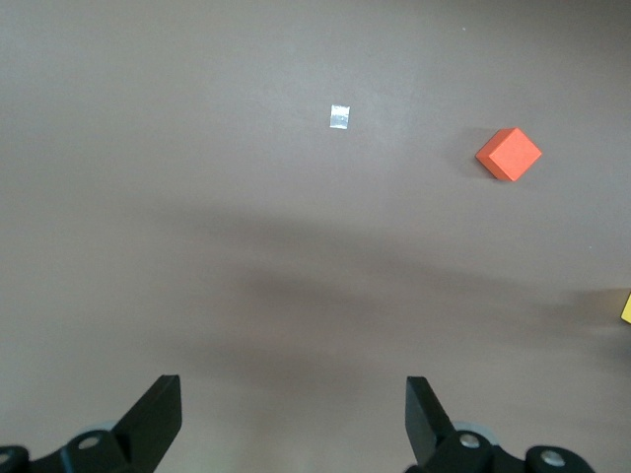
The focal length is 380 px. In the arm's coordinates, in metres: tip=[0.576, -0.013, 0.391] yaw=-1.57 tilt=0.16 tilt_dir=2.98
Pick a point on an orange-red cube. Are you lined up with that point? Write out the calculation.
Orange-red cube: at (509, 153)
Going straight down, the gripper lands at: (318, 216)
Offset right in the image ≈ 0.247 m
Offset up in the image ≈ 0.088 m
Image right, in the arm's axes = (cos(yaw), sin(yaw)) = (cos(-1.57), sin(-1.57)) = (0.001, -1.000)
Image up, in the arm's axes = (-sin(yaw), cos(yaw)) = (1.000, 0.001)
Move = offset right × image right + offset up × image up = 0.247 × (0.001, -1.000) + 0.088 × (1.000, 0.001) = (0.088, -0.247) m
Target = tip + move = (0.576, -0.013) + (0.088, -0.247) = (0.664, -0.260) m
Distance to move = √(0.088² + (-0.247)²) = 0.262 m
Lined up (within 0.02 m)? 0.262 ≥ 0.02, so no
